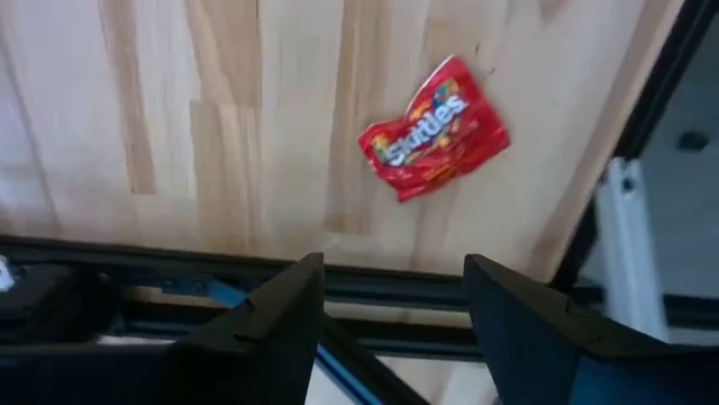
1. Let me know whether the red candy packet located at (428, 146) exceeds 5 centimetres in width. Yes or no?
Yes.
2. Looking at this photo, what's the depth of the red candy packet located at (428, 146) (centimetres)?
The red candy packet located at (428, 146) sits about 22.5 centimetres away.
